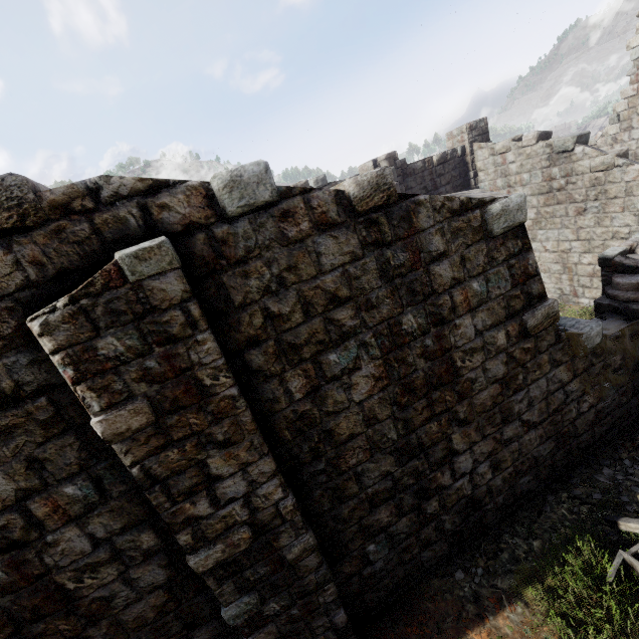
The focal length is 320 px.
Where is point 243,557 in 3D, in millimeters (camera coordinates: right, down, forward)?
(-923, 2898, 3914)

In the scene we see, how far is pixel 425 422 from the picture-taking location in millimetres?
5045

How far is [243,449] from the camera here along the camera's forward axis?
143 inches

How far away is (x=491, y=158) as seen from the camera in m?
14.2

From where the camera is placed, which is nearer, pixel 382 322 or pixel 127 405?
pixel 127 405

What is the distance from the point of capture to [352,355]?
171 inches

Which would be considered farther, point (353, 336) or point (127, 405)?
point (353, 336)

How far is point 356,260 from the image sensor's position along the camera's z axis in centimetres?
408

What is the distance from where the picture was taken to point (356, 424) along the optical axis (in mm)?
4589

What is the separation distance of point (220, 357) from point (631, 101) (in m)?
19.4

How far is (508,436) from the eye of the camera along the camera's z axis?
5820 mm

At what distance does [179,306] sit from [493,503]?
658 cm

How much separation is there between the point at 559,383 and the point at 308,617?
573 centimetres

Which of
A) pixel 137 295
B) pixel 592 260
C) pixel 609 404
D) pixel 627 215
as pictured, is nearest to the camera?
pixel 137 295

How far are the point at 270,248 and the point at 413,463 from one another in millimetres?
4008

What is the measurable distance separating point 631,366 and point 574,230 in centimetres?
784

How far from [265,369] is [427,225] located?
2861mm

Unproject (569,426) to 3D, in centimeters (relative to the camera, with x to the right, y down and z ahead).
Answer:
(498, 213, 641)

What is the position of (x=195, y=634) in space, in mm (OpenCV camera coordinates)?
(-1694, 4305, 4382)

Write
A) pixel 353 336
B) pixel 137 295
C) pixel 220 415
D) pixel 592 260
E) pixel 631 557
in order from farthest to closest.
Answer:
1. pixel 592 260
2. pixel 631 557
3. pixel 353 336
4. pixel 220 415
5. pixel 137 295

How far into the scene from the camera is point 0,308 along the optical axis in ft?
9.64

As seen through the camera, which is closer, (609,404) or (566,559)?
(566,559)

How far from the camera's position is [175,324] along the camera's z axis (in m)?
3.11
